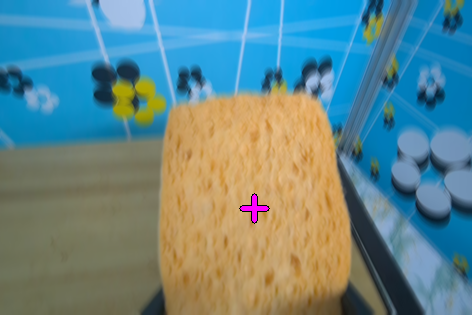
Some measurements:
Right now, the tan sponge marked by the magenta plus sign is 0.040 m from the gripper tips.
